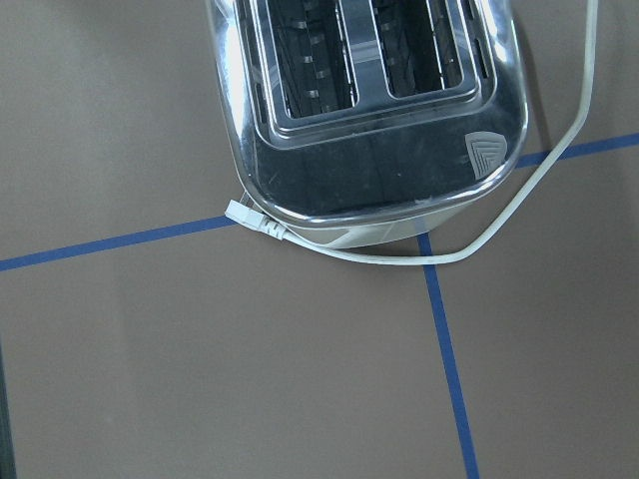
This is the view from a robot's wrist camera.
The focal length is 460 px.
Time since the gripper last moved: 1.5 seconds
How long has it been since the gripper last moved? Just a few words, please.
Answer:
1.5 seconds
How far would I have to move to get from the chrome toaster seen at (369,111) to the surface at (137,326) in a straight line?
Answer:
29.7 cm
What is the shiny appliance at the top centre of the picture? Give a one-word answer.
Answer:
Toaster
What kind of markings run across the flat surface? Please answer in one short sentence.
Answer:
Straight blue lines run across the surface.
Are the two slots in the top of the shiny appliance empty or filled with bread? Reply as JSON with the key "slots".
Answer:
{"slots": "empty"}
